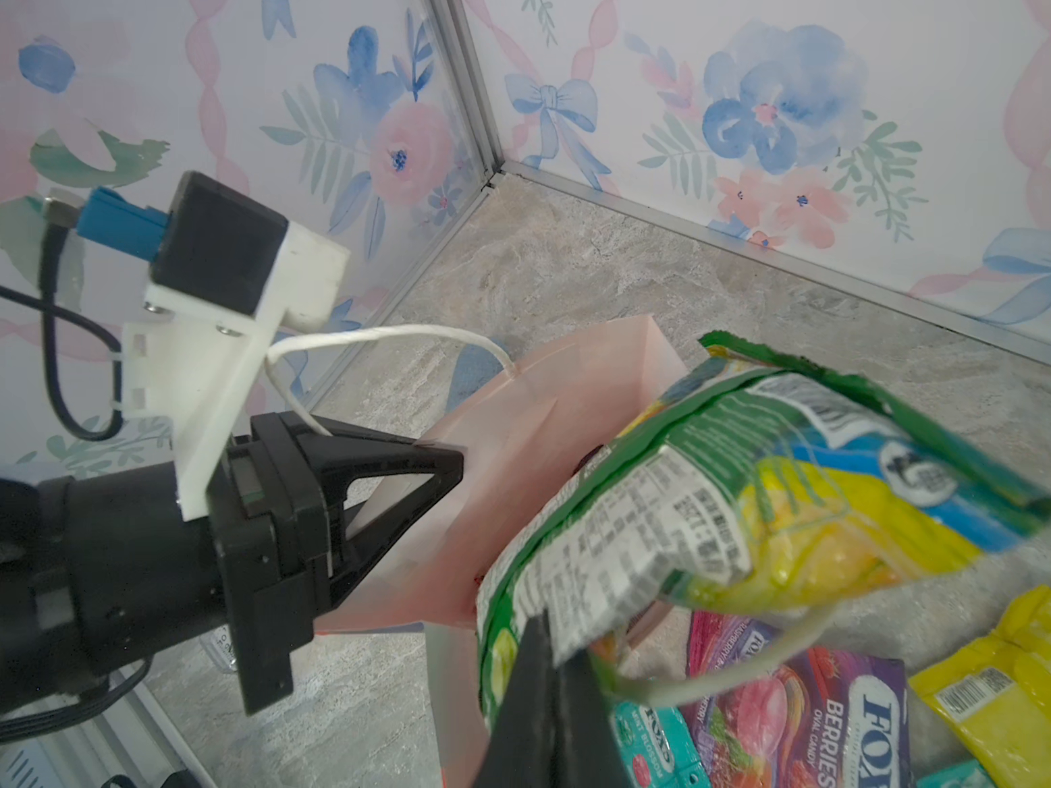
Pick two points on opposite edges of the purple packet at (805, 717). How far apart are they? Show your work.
Actual size ≈ 15.6 cm
Opposite edges: (685, 717), (906, 717)
Size in the image = 906 - 685 = 221 px
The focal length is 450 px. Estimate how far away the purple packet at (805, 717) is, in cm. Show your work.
Distance from the camera = focal length * actual size / size in the image = 450 * 15.6 / 221 = 31.8 cm
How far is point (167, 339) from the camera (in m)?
0.13
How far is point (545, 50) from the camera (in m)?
0.54
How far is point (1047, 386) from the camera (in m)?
0.43
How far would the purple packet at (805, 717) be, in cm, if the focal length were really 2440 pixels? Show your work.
Distance from the camera = focal length * actual size / size in the image = 2440 * 15.6 / 221 = 172.2 cm
